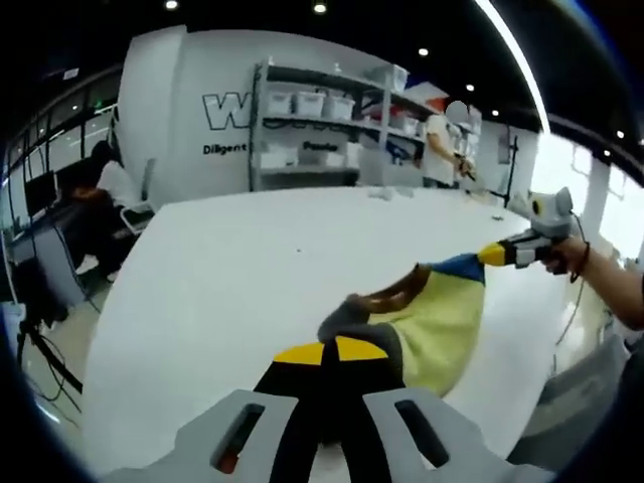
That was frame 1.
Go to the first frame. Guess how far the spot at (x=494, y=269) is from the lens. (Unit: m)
around 0.49 m

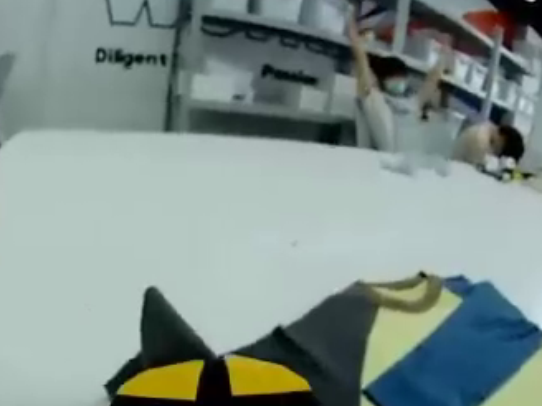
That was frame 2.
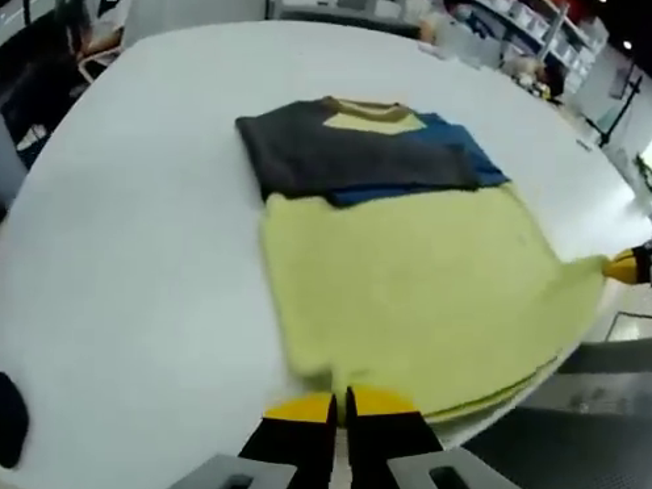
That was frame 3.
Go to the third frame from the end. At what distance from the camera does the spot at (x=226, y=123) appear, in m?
around 2.02 m

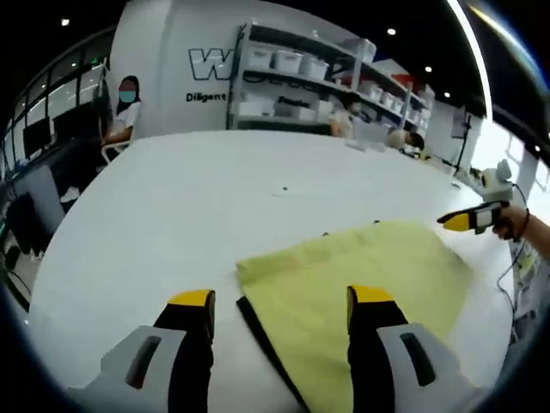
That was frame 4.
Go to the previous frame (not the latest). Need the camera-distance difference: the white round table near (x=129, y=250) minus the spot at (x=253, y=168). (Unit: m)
around -0.07 m

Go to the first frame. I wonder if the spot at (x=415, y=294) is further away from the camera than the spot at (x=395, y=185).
no

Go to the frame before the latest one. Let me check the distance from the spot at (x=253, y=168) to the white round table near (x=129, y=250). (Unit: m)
around 0.14 m

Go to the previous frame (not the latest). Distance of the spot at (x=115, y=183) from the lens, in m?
around 0.24 m

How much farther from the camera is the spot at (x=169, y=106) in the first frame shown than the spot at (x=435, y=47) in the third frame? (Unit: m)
0.64 m

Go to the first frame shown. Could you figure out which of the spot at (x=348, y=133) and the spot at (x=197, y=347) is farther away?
the spot at (x=348, y=133)

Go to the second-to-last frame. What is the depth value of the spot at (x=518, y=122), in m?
around 0.57 m

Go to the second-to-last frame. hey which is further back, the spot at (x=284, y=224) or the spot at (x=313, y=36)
the spot at (x=313, y=36)

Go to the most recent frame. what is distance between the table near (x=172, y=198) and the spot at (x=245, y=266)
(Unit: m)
around 0.20 m

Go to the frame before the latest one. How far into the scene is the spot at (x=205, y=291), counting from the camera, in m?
around 0.19 m

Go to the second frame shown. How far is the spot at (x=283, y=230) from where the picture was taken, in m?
around 0.51 m

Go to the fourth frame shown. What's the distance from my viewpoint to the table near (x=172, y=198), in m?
around 0.28 m

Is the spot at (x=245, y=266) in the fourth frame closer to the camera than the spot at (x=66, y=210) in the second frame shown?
yes

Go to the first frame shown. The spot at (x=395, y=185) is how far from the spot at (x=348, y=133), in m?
around 1.82 m

